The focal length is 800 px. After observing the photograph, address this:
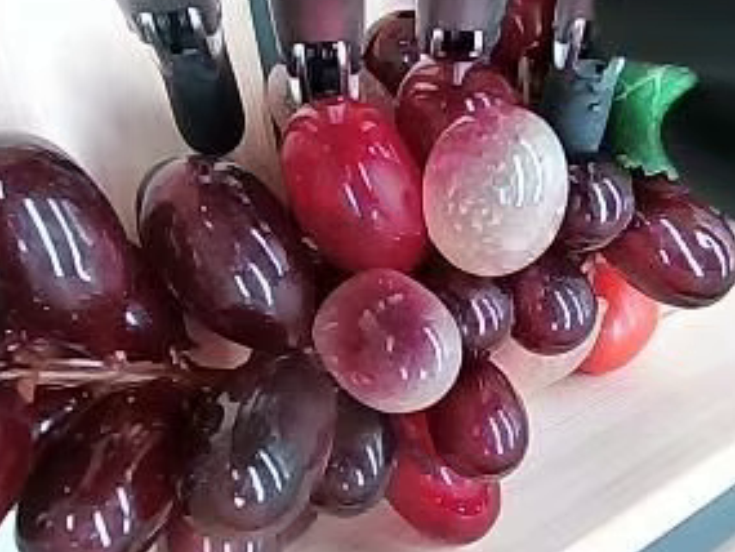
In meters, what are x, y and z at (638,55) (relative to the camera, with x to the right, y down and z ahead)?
(0.020, -0.016, 0.062)

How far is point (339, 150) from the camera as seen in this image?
0.157 metres

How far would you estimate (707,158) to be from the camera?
0.063 metres

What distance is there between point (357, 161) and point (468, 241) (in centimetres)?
2.6

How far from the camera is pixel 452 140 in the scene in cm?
15.5

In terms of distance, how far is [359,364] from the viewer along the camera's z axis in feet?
0.497

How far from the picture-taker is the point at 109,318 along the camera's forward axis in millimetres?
146

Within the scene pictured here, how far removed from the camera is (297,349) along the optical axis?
0.154 metres

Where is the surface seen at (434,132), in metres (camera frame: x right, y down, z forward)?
(0.013, -0.027, 0.159)

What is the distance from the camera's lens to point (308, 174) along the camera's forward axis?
6.23 inches

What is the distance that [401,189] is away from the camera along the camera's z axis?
0.518 feet

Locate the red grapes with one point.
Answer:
[91, 403]

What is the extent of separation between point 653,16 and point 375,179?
0.099m
